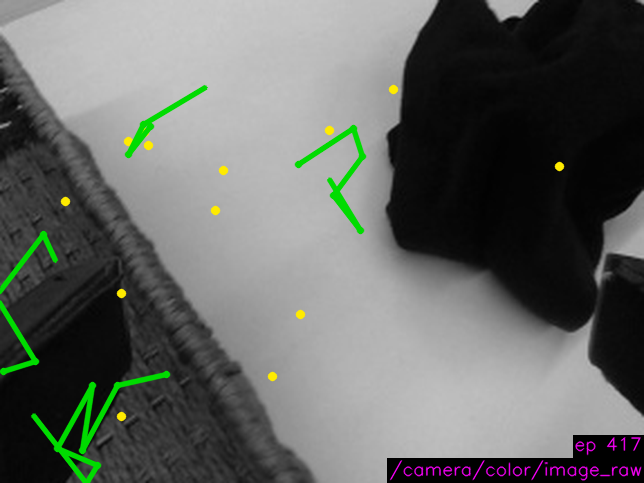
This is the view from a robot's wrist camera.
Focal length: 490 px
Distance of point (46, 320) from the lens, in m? About 0.068 m
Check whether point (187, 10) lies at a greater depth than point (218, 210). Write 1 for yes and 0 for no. 1
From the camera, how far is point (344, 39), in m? About 0.347 m
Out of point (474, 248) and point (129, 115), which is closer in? Point (474, 248)
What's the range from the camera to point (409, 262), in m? About 0.259 m
